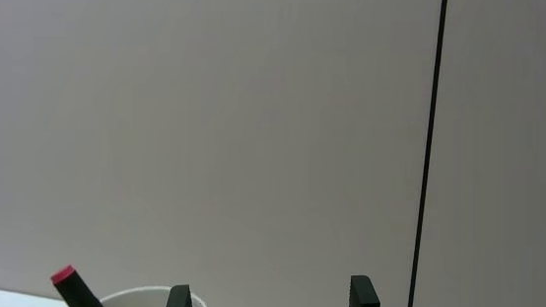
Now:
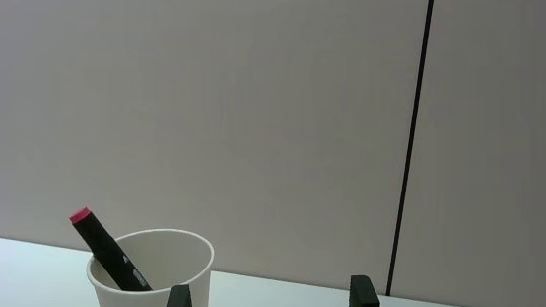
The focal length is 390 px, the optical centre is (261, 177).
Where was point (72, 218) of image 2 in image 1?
[54, 278]
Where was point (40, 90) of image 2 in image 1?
[38, 137]
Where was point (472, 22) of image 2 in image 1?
[483, 63]
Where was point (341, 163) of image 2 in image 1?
[349, 212]
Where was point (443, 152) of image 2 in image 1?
[458, 200]
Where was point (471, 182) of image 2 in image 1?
[491, 232]
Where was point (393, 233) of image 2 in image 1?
[408, 288]
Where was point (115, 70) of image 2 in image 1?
[114, 117]
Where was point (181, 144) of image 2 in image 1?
[180, 192]
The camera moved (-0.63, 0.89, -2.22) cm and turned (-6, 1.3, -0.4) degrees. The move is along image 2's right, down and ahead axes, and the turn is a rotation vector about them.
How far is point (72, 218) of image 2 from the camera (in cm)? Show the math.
Same point in image 1: (54, 278)
Lens distortion: small
Corrected for the turn = (54, 278) rotated by (6, -1.3, 0.4) degrees = (46, 235)
Shift in x = 46 − 72 = -26 px
Pixels from centre = 46 − 261 = -215 px
Depth = (focal length × move right − pixels from centre × move ahead) / shift = (390 × (-0.63) − (-215) × (-2.22)) / (-26) = (-245.7 − 477.3) / (-26) = -723 / (-26) = 27.8 cm
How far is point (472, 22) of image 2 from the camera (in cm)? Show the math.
Same point in image 1: (483, 63)
Lens distortion: small
Corrected for the turn = (483, 63) rotated by (6, -1.3, 0.4) degrees = (480, 20)
Shift in x = 480 − 472 = 8 px, too small to triangulate
Depth ≈ 31.6 cm
